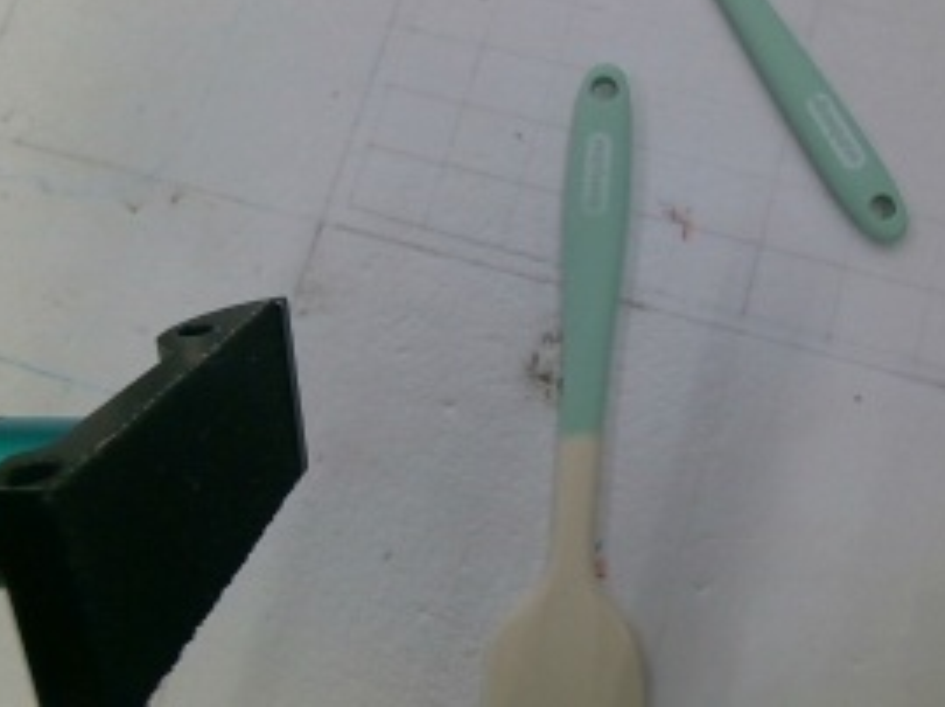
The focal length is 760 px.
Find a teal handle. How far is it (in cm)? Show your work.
Position in the image: (820, 120)
Edges: (773, 101), (821, 71)
Span in pixels = sqrt((821 - 773)^2 + (101 - 71)^2) = 57 px
Actual span ≈ 1.6 cm
Distance = focal length * actual span / span in pixels = 760 * 1.6 / 57 = 21.3 cm
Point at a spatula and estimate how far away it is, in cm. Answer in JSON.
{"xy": [565, 656], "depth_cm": 19.7}
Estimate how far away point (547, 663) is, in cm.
19.7
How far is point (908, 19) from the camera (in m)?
0.223
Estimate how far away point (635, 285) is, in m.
0.214
